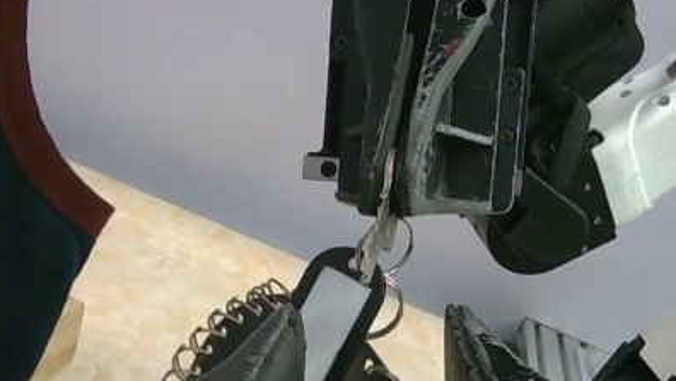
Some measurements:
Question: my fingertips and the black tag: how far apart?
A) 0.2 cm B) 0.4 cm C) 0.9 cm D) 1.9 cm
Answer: D

